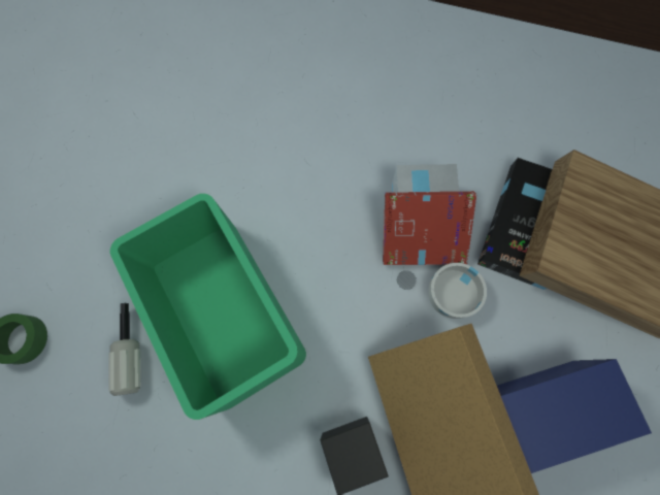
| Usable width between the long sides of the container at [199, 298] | 9 centimetres |
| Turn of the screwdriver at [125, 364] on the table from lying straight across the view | 82° |
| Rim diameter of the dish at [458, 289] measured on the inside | 5 centimetres |
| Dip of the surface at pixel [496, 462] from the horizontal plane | 45° |
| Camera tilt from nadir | 16° |
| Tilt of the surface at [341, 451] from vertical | 90° |
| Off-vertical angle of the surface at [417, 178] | 90° |
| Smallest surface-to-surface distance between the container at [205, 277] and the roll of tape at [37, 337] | 12 centimetres |
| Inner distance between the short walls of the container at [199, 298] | 16 centimetres |
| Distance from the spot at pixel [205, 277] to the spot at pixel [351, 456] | 22 centimetres |
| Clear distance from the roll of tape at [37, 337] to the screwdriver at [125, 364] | 8 centimetres |
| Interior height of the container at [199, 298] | 7 centimetres |
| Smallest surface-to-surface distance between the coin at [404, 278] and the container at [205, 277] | 11 centimetres |
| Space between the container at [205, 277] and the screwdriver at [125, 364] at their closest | 3 centimetres |
